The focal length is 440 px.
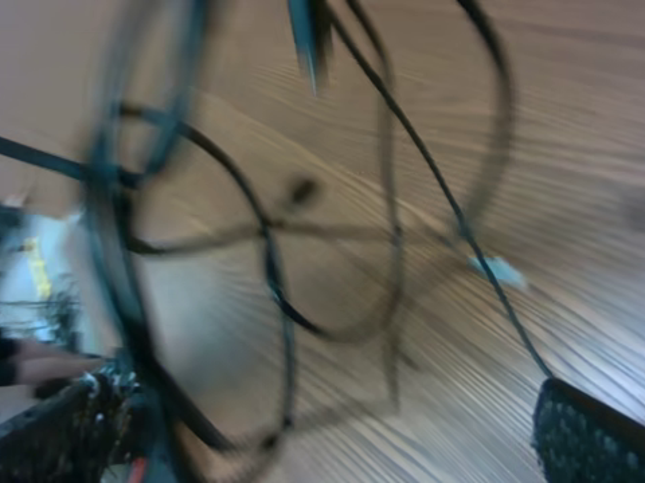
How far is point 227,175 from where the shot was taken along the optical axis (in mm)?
630

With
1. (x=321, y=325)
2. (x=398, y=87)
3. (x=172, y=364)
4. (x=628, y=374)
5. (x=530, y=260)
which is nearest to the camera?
(x=628, y=374)

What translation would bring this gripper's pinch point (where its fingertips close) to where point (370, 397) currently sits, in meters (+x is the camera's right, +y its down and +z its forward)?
(0.041, 0.105, 0.294)

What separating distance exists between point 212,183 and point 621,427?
0.62m

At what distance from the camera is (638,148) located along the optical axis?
32.2cm

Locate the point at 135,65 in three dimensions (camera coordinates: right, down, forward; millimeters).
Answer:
(-365, -345, 852)

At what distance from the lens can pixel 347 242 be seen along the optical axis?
0.46 metres

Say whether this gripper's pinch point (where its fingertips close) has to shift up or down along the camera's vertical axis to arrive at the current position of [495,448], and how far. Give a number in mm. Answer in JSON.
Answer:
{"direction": "down", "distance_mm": 118}

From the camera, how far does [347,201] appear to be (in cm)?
47.8

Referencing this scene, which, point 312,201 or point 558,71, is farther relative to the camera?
point 312,201

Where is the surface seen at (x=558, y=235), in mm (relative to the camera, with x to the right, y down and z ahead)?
(186, -5, 337)

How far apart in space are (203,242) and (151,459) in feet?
0.90

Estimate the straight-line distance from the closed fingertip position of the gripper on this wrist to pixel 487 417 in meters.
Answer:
0.28

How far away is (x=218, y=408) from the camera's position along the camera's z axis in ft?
1.62

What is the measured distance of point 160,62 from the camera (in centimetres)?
87.9

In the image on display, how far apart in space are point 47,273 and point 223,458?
289.1cm

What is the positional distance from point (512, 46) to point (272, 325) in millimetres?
379

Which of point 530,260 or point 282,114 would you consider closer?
point 530,260

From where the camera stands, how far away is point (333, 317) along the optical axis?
43.9cm

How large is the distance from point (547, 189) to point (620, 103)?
8.7 cm

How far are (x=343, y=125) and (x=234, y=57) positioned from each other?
12.61 inches

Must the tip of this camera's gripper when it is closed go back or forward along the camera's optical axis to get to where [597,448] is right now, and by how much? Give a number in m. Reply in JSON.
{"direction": "back", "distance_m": 0.022}

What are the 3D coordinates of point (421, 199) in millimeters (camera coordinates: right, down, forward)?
(96, -41, 422)

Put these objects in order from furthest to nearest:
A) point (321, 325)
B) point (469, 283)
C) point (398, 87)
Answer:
1. point (398, 87)
2. point (321, 325)
3. point (469, 283)

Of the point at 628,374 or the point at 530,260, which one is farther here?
the point at 530,260

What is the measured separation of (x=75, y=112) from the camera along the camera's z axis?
0.82m

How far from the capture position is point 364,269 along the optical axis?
1.432 feet
